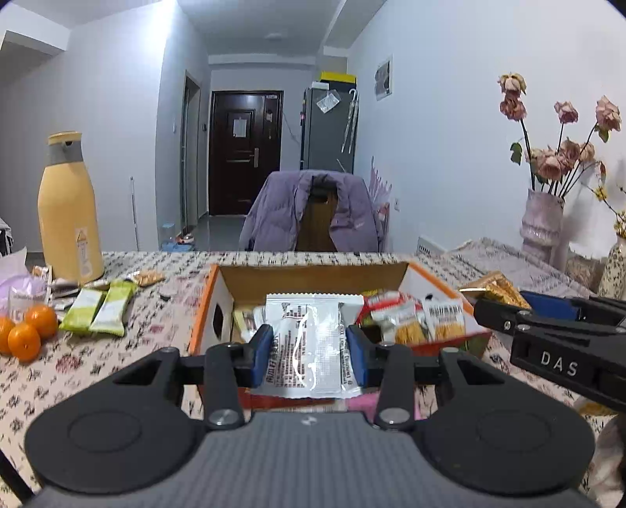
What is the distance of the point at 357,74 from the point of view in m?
2.743

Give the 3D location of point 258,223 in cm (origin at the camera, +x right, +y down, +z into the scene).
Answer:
(-22.4, -16.0, 124.2)

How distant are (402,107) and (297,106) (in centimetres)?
300.8

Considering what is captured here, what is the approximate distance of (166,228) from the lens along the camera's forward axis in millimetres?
2776

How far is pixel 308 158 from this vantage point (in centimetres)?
300.9

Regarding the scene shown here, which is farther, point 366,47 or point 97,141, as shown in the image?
point 366,47

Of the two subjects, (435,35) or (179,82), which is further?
(179,82)

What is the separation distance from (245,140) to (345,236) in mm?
3838

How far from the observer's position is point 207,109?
400.1cm

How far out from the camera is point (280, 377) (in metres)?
0.125

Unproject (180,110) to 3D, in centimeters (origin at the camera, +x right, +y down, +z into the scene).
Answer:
(-151.2, -175.3, 286.1)

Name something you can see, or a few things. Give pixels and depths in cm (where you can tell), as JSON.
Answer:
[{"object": "orange-rimmed cardboard box", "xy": [438, 278]}, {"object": "small orange packet", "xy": [148, 278], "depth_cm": 50.4}, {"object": "purple jacket", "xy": [281, 211], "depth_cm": 122.6}, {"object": "white snack packet", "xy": [313, 344], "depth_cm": 13.7}, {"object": "yellow flask", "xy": [69, 211], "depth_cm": 41.1}]

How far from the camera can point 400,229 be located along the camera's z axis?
6.430 ft

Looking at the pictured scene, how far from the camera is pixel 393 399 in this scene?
0.067 m

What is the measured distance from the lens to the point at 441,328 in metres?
0.302

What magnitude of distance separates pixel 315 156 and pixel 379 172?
0.942 meters

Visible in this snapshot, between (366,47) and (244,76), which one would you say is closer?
(366,47)

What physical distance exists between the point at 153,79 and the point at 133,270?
251.0cm
